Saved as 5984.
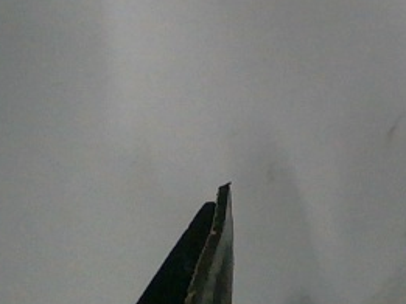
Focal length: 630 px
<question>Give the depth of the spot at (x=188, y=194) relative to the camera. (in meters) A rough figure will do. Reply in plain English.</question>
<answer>0.15 m.</answer>
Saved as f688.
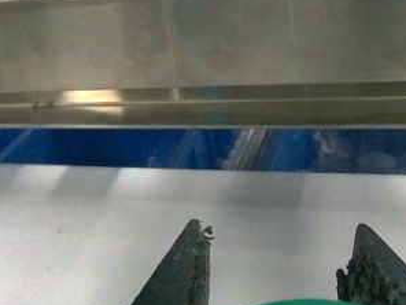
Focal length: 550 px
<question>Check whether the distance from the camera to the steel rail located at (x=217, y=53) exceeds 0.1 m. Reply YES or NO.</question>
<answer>YES</answer>
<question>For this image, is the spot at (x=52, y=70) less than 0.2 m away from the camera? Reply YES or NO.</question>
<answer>NO</answer>
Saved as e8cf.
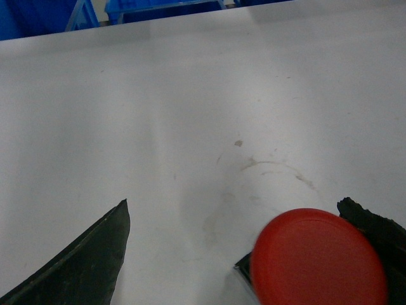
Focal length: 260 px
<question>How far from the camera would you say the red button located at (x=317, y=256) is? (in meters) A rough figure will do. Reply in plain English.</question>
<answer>About 0.07 m.</answer>
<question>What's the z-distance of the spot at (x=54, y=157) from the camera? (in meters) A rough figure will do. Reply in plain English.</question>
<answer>0.18 m.</answer>
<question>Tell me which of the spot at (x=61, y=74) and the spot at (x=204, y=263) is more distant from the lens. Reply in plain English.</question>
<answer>The spot at (x=61, y=74) is further away.</answer>
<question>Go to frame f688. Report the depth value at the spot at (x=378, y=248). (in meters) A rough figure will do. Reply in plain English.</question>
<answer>I'd say 0.09 m.</answer>
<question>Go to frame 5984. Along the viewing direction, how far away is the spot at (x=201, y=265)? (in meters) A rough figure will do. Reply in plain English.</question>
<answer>0.08 m, roughly.</answer>
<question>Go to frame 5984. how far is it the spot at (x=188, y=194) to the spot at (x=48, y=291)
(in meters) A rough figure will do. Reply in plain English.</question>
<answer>They're about 0.04 m apart.</answer>
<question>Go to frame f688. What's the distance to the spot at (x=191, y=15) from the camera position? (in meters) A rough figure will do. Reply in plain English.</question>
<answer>Roughly 0.31 m.</answer>
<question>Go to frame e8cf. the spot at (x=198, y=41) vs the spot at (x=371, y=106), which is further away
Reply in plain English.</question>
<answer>It's the spot at (x=198, y=41).</answer>
